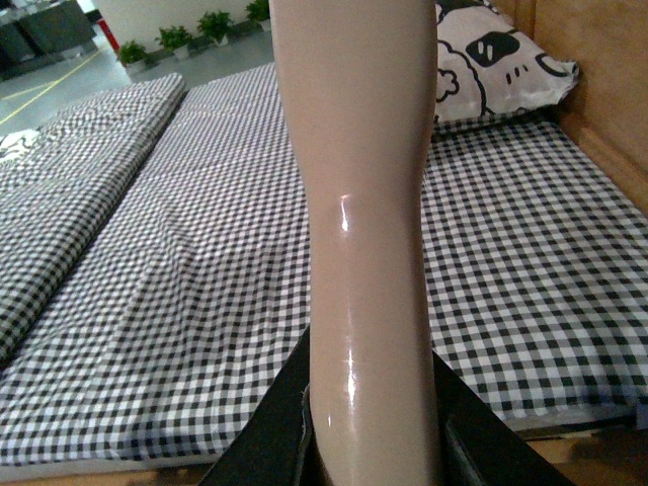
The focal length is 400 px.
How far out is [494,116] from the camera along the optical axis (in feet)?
2.27

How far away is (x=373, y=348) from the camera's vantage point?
0.231ft

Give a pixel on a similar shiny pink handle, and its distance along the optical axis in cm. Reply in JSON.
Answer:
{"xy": [365, 203], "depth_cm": 8.1}

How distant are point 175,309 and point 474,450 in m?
0.65

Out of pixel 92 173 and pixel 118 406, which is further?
pixel 92 173

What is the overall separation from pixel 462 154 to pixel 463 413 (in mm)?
719

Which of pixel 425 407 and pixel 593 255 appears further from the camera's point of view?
pixel 593 255

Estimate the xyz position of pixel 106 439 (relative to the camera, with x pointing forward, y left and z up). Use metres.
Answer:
(0.532, 0.289, -0.257)

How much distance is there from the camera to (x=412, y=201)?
0.08 metres

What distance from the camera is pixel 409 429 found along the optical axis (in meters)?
0.07

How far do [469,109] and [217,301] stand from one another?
1.726 ft

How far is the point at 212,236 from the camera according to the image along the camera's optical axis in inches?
30.84

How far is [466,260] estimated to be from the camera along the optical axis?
0.56 meters

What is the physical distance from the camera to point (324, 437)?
6.8cm

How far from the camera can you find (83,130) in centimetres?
129.3

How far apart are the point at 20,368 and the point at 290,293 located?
18.64 inches

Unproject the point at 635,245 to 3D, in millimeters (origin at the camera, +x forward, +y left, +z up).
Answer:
(497, -388, 2)

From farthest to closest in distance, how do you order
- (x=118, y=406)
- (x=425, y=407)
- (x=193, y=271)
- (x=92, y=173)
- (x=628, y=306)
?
1. (x=92, y=173)
2. (x=193, y=271)
3. (x=118, y=406)
4. (x=628, y=306)
5. (x=425, y=407)
